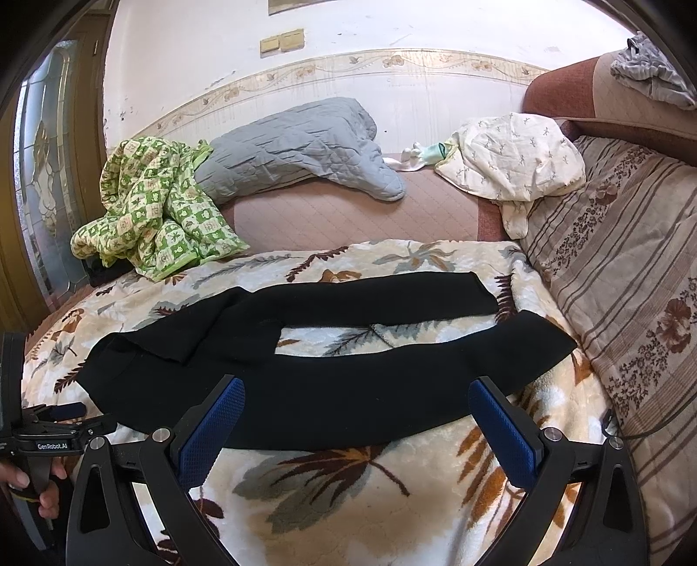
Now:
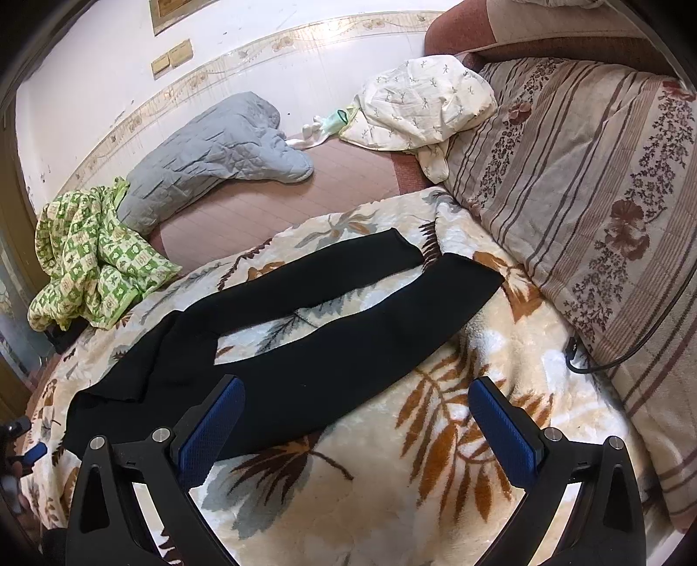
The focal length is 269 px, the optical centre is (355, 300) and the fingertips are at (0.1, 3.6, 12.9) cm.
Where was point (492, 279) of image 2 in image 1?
[567, 343]
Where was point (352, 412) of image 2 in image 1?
[419, 434]
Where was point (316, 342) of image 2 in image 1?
[391, 361]
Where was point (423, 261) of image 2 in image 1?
[497, 311]
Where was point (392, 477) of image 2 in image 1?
[447, 499]
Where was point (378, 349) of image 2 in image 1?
[454, 382]
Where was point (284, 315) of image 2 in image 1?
[358, 326]
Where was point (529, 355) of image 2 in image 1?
[581, 415]
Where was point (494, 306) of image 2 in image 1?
[563, 367]
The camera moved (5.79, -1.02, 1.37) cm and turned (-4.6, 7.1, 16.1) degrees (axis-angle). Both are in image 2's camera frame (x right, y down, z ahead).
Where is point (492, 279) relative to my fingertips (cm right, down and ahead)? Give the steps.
In image 1: (567, 343)
Lens distortion: too large to triangulate
Depth ≈ 18.5 cm
Right of the camera ≈ 10.4 cm
Down from the camera ≈ -1.6 cm
Offset = (right, down, depth) - fingertips = (10.4, -1.6, 18.5) - (0.1, 3.6, 12.9) = (10.3, -5.2, 5.6) cm
Between the fingers? no
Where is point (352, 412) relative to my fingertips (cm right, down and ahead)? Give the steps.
In image 1: (419, 434)
Lens distortion: too large to triangulate
Depth ≈ 20.7 cm
Right of the camera ≈ -0.2 cm
Down from the camera ≈ 9.2 cm
Offset = (right, down, depth) - fingertips = (-0.2, 9.2, 20.7) - (0.1, 3.6, 12.9) = (-0.3, 5.6, 7.8) cm
Between the fingers? no
